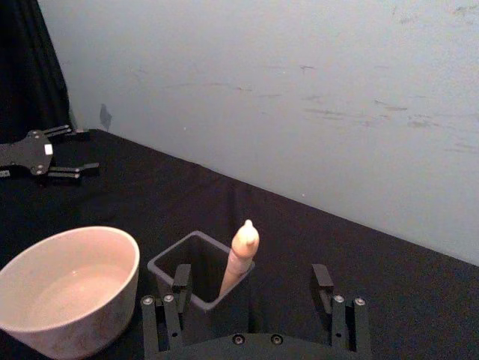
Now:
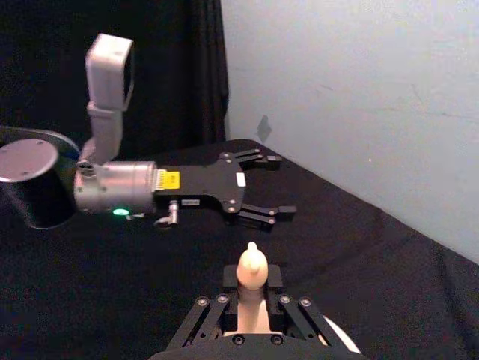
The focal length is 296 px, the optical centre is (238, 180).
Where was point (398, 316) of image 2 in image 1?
[194, 228]
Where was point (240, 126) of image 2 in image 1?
[84, 116]
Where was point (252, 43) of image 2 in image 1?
[75, 36]
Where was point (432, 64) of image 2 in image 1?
[200, 47]
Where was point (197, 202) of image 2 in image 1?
[7, 172]
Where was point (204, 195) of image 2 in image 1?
[13, 165]
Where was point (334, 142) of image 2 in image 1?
[158, 117]
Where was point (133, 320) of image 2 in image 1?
out of view
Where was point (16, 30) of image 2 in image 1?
out of view
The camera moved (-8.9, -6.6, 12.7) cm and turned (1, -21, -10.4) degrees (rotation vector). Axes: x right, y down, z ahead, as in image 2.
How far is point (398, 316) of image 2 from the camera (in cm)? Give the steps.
Match in image 1: (194, 228)
Lens distortion: small
Without the rotation = (194, 228) rotated by (-1, 21, 10.4) degrees = (295, 235)
Shift in x = 295 - 398 = -103 px
Pixels from centre = 295 - 238 = 57 px
Depth = (focal length * move right - pixels from centre * move ahead) / shift = (296 * (-8.9) - 57 * 12.7) / (-103) = (-2634.4 - 723.9) / (-103) = -3358.3 / (-103) = 32.6 cm
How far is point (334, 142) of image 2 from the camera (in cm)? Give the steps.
Match in image 1: (158, 117)
Lens distortion: small
Without the rotation = (158, 117) rotated by (-1, 21, 10.4) degrees = (280, 121)
Shift in x = 280 - 334 = -54 px
Pixels from centre = 280 - 238 = 42 px
Depth = (focal length * move right - pixels from centre * move ahead) / shift = (296 * (-8.9) - 42 * 12.7) / (-54) = (-2634.4 - 533.4) / (-54) = -3167.8 / (-54) = 58.7 cm
